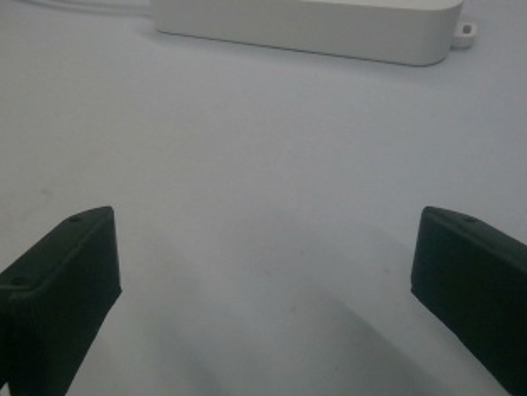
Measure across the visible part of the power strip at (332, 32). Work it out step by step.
True span ≈ 19.5 cm
Opposite edges: (166, 32), (475, 32)
Apparent span = 475 − 166 = 309 px
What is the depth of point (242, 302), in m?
0.12
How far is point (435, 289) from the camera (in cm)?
8.6
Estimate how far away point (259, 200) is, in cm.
15.3
